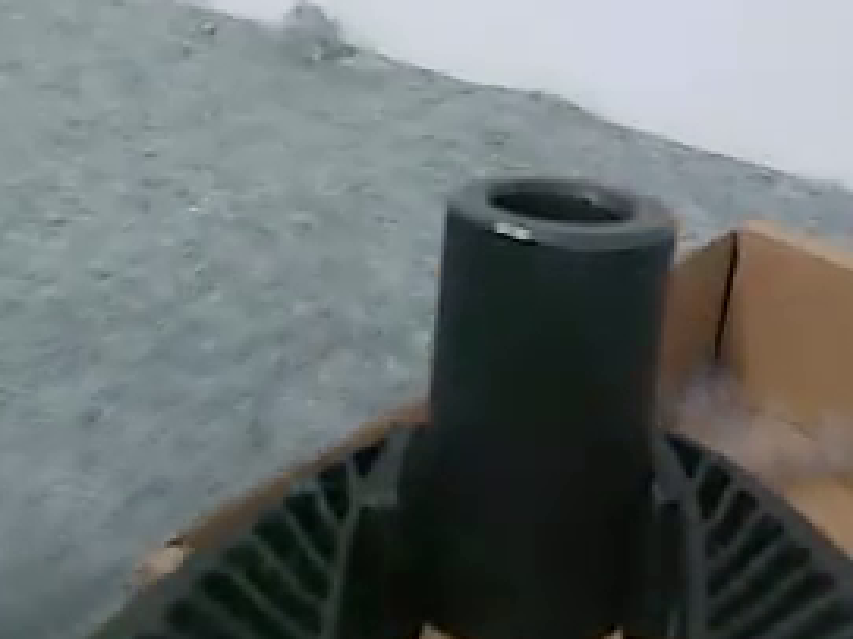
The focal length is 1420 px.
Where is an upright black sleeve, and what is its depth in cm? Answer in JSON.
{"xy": [549, 363], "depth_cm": 10.7}
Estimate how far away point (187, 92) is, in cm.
49.8
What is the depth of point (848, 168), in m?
0.474
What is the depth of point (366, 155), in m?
0.462
